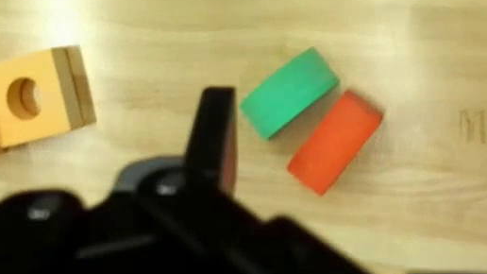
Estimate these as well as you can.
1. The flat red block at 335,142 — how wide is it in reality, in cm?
3.7 cm
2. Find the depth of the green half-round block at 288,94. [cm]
54.3 cm
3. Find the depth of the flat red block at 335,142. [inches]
21.1 in
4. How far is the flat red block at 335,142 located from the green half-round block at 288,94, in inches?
2.1 in
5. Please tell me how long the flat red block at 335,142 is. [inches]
3.3 in
